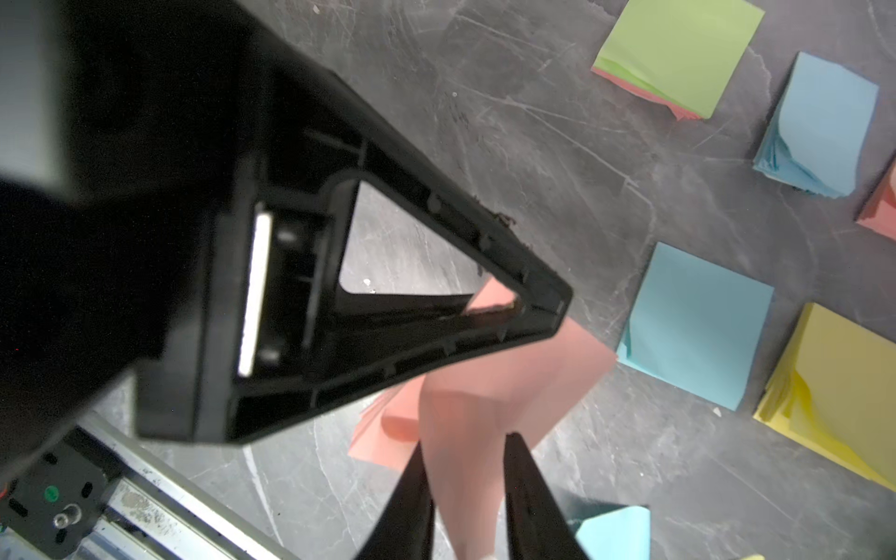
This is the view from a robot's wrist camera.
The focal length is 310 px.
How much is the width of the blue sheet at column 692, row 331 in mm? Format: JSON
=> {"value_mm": 77}
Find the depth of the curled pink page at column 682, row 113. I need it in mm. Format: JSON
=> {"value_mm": 194}
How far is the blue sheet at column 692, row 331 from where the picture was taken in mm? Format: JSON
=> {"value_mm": 196}
